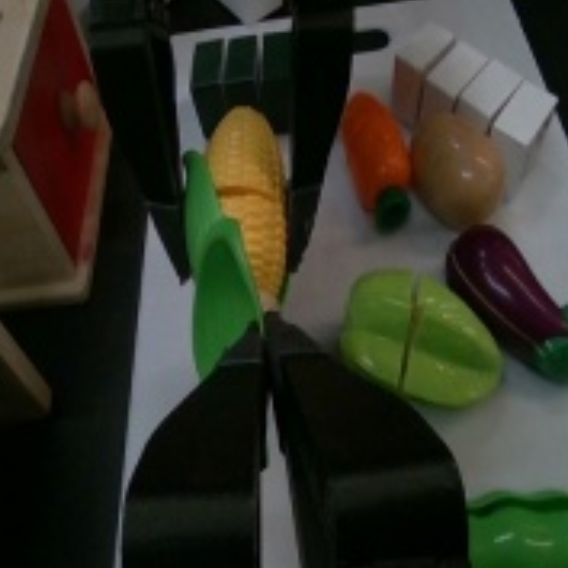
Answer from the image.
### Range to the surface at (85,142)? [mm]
310 millimetres

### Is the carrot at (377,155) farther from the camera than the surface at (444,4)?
No

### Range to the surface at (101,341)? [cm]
26.7 centimetres

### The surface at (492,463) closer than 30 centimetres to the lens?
Yes

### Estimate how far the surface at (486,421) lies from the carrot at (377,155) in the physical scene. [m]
0.113 metres

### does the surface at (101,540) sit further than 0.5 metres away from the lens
No

